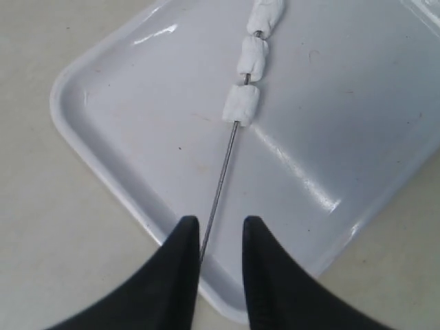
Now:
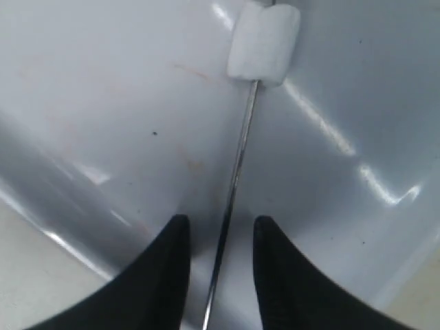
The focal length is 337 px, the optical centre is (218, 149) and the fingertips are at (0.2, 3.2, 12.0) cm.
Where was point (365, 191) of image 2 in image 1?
[306, 196]
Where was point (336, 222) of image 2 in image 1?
[286, 215]
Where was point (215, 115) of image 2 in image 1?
[211, 141]
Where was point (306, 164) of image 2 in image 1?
[265, 175]
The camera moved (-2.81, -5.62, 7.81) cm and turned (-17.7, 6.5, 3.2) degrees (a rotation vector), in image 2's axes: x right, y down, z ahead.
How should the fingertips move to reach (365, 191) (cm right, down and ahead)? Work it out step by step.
In image 1: (306, 196)
Lens distortion: small
Without the rotation = (306, 196) rotated by (17.7, -6.5, -3.2) degrees = (266, 87)
Disparity in y = 87 - 191 = -104 px
Pixels from centre = 87 - 149 = -62 px
Depth = (focal length · move down - pixels from centre · move ahead) / disparity = (337 · (-5.62) - (-62) · 7.81) / (-104) = (-1893.94 - (-484.22)) / (-104) = -1409.72 / (-104) = 13.6 cm
Right of the camera = (x - centre x) · depth / focal length = (365 - 218) · 13.6 / 337 = 5.9 cm
Down from the camera = (y - centre y) · depth / focal length = (191 - 149) · 13.6 / 337 = 1.7 cm
From the fingertips = (right, down, depth) - fingertips = (5.9, 1.7, 13.6) - (0.2, 3.2, 12.0) = (5.7, -1.5, 1.6) cm
Would the fingertips close on that exact spot? no
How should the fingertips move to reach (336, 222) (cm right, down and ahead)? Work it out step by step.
In image 1: (286, 215)
Lens distortion: small
Without the rotation = (286, 215) rotated by (17.7, -6.5, -3.2) degrees = (247, 107)
Disparity in y = 107 - 222 = -115 px
Pixels from centre = 107 - 149 = -42 px
Depth = (focal length · move down - pixels from centre · move ahead) / disparity = (337 · (-5.62) - (-42) · 7.81) / (-115) = (-1893.94 - (-328.02)) / (-115) = -1565.92 / (-115) = 13.6 cm
Right of the camera = (x - centre x) · depth / focal length = (336 - 218) · 13.6 / 337 = 4.8 cm
Down from the camera = (y - centre y) · depth / focal length = (222 - 149) · 13.6 / 337 = 2.9 cm
From the fingertips = (right, down, depth) - fingertips = (4.8, 2.9, 13.6) - (0.2, 3.2, 12.0) = (4.6, -0.3, 1.6) cm
Would the fingertips close on that exact spot? no
